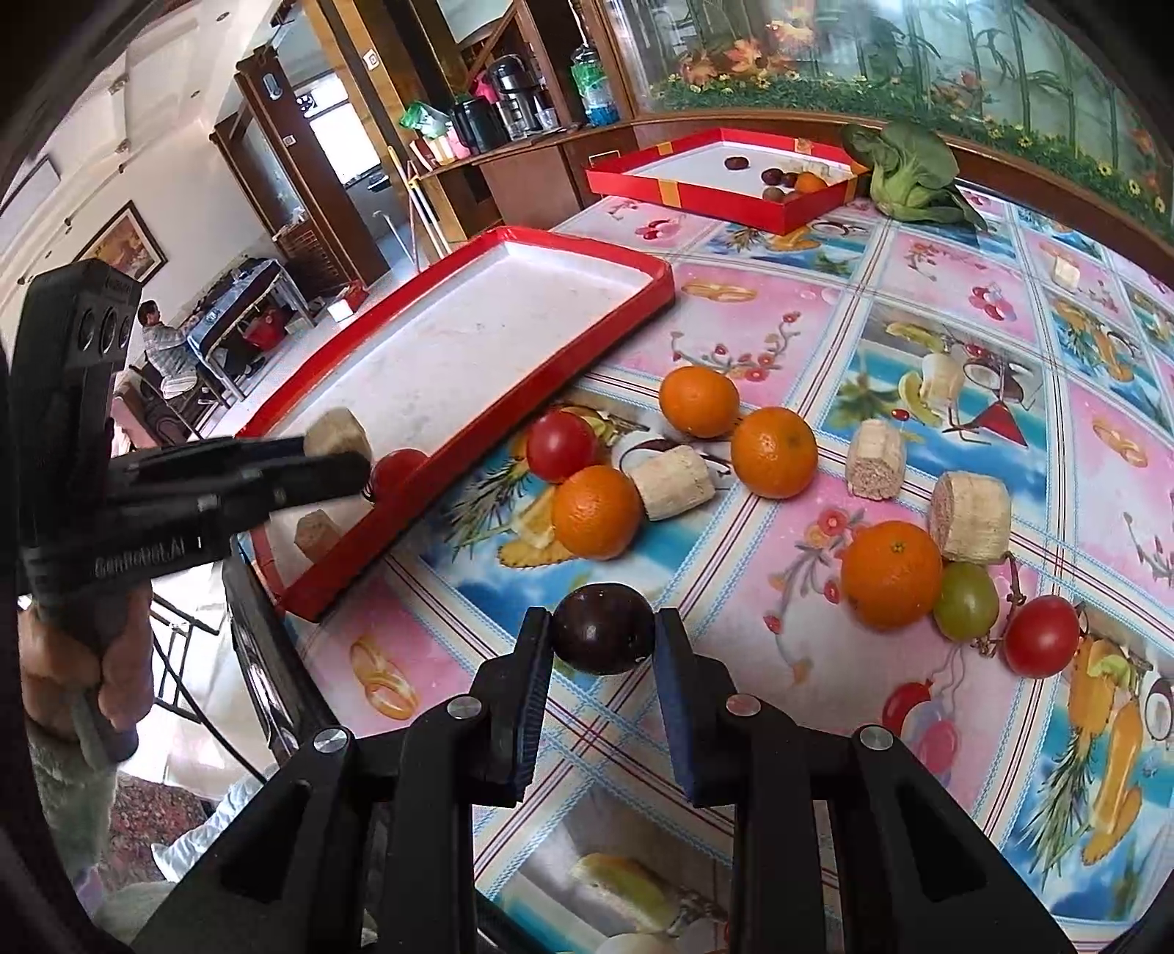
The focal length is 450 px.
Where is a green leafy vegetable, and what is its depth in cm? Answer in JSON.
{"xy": [910, 177], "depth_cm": 24.7}
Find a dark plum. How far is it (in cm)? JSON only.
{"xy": [602, 637], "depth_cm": 10.7}
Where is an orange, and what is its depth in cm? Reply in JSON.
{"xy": [890, 574], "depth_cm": 11.6}
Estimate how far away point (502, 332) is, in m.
0.290
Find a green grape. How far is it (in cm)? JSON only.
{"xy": [965, 600], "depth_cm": 10.9}
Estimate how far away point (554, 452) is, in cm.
19.1
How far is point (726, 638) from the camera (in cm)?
14.8
